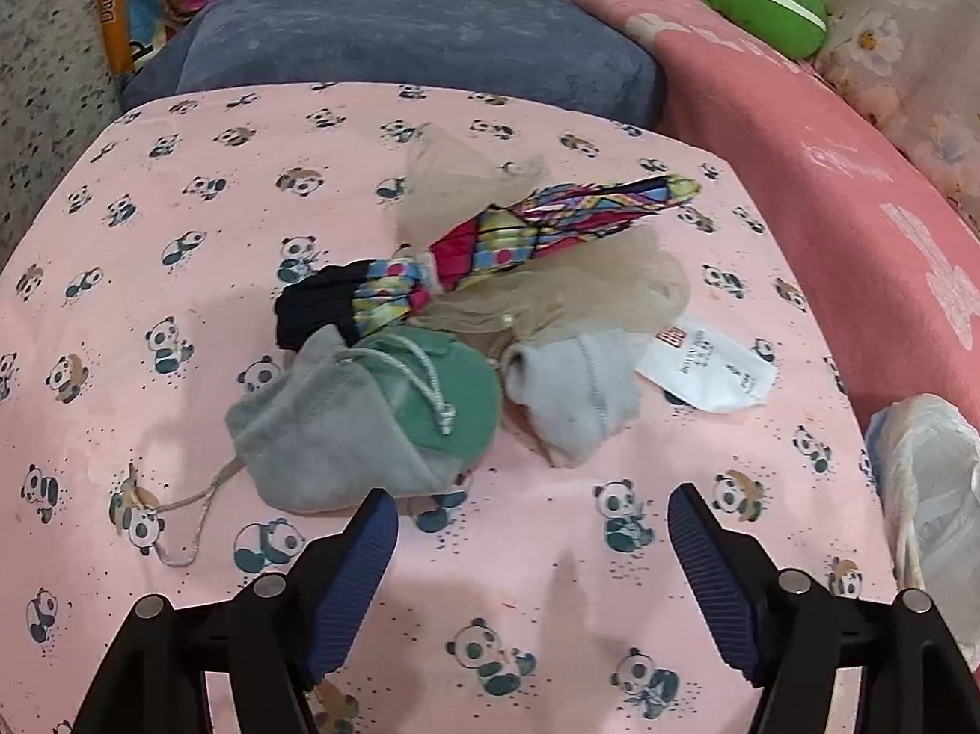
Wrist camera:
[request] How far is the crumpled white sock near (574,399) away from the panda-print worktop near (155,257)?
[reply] Just about 26.6 cm.
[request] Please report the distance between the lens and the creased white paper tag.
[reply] Approximately 25.0 cm.
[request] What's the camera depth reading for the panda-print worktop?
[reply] Somewhere near 21.0 cm.
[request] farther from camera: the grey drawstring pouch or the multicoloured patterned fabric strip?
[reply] the multicoloured patterned fabric strip
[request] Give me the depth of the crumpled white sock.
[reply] Roughly 19.2 cm from the viewpoint.
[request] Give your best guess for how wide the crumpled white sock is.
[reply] Probably around 5.2 cm.
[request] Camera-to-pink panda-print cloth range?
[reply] It's about 19.6 cm away.
